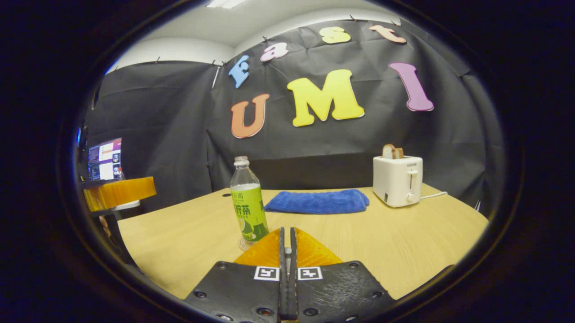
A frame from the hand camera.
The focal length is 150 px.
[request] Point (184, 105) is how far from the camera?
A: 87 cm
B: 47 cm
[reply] A
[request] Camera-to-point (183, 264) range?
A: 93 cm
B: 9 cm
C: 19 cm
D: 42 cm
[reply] C
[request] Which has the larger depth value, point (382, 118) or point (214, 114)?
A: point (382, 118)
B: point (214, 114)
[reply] B
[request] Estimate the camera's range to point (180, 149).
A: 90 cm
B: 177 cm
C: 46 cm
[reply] A
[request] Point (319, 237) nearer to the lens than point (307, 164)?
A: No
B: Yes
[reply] B
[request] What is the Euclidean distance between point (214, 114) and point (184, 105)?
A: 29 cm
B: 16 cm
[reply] A
